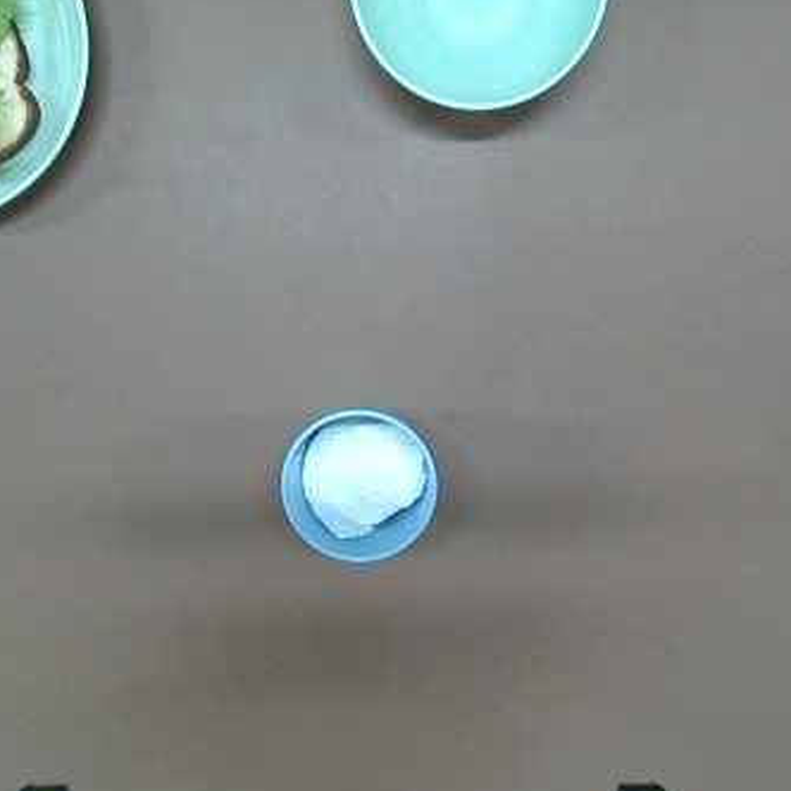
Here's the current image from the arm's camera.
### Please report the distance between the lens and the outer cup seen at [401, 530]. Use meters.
It's 0.506 m away.

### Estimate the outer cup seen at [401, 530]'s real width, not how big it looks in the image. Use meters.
I'd say 0.084 m.

